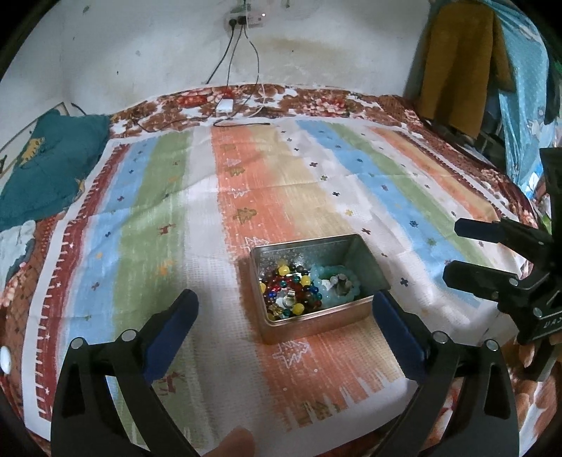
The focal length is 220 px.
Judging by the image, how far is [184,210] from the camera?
0.36 m

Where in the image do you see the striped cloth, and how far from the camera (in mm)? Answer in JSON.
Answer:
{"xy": [176, 218], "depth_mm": 348}

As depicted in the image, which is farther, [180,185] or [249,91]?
[249,91]

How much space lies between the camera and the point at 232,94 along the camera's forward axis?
85.0cm

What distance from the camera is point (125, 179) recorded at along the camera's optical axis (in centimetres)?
42.3

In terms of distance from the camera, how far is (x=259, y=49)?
0.76 metres

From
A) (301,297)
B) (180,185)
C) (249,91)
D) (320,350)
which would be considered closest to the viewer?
(320,350)

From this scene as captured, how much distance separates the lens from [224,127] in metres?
0.63

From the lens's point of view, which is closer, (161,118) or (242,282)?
(242,282)

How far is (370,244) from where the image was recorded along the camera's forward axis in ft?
1.11

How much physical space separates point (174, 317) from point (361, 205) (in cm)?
40.3

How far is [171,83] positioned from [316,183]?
35.80 inches

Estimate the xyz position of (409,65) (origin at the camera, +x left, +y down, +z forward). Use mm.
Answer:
(-840, -1123, 946)

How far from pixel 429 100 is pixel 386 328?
1.43m

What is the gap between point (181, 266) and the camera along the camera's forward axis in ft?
0.92

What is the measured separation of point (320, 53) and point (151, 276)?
3.998 ft

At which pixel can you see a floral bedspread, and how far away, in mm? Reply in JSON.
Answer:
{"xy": [316, 102], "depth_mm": 890}

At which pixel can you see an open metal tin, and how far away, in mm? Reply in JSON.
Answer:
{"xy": [365, 262], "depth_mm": 256}

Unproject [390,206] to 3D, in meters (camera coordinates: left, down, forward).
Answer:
(-0.229, -0.055, 0.427)

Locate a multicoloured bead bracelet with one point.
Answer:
[286,290]

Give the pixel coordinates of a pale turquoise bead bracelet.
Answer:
[334,283]

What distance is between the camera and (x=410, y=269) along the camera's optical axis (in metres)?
0.30
